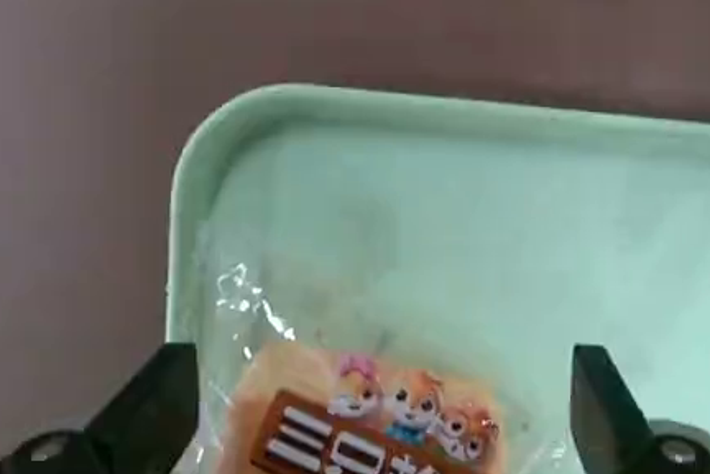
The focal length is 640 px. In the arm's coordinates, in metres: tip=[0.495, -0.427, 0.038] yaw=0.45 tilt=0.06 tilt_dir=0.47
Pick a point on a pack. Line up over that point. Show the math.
Pack: pixel (378, 450)
Spot straight below the gripper: (388, 354)
Offset right in the image ≈ -0.002 m
Offset up in the image ≈ -0.017 m
Image right, in the arm's axes = (cos(yaw), sin(yaw)) = (cos(0.45), sin(0.45)) = (0.900, 0.435)
Image up, in the arm's axes = (-sin(yaw), cos(yaw)) = (-0.435, 0.900)
Move = offset right × image right + offset up × image up = -0.002 × (0.900, 0.435) + (-0.017) × (-0.435, 0.900) = (0.006, -0.016) m
Target = tip + move = (0.495, -0.427) + (0.006, -0.016) = (0.501, -0.443) m
Length of the move = √(0.006² + (-0.016)²) = 0.017 m
Already lined up (within 0.02 m)? 0.017 < 0.02, so yes
